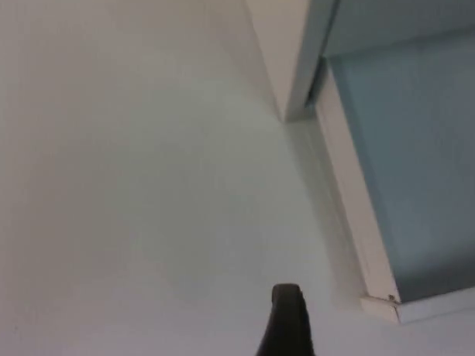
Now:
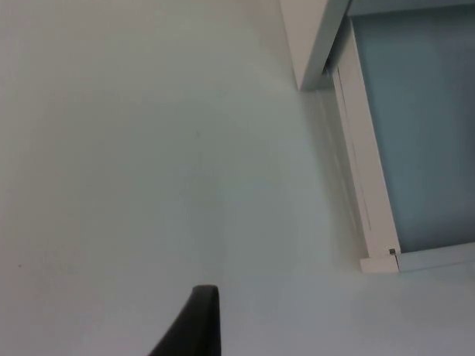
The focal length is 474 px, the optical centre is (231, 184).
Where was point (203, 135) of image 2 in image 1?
[189, 180]
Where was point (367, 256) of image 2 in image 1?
[367, 295]
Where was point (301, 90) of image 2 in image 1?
[285, 122]
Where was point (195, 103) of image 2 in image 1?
[178, 146]
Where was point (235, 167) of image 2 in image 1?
[224, 211]
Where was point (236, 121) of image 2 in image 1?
[221, 161]
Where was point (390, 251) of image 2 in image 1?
[390, 296]
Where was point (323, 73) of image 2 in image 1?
[306, 107]
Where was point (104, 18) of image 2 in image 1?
[76, 63]
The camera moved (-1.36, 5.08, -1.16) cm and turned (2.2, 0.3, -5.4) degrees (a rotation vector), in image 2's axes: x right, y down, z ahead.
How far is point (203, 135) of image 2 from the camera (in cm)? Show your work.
Match in image 1: (189, 180)
Lens distortion: small
With the camera's turn undone = (189, 180) rotated by (-2.2, -0.3, 5.4) degrees = (186, 194)
Disparity in y = 194 − 135 = 59 px
Pixels from centre = 194 − 184 = 10 px
Depth = (focal length × move down − pixels from centre × move ahead) / disparity = (474 × 5.08 − 10 × (-1.16)) / 59 = (2407.92 − (-11.6)) / 59 = 2419.52 / 59 = 41.0 cm
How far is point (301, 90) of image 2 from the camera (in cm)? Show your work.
Match in image 1: (285, 122)
Lens distortion: small
With the camera's turn undone = (285, 122) rotated by (-2.2, -0.3, 5.4) degrees = (287, 146)
Disparity in y = 146 − 90 = 56 px
Pixels from centre = 146 − 184 = -38 px
Depth = (focal length × move down − pixels from centre × move ahead) / disparity = (474 × 5.08 − (-38) × (-1.16)) / 56 = (2407.92 − 44.08) / 56 = 2363.84 / 56 = 42.2 cm
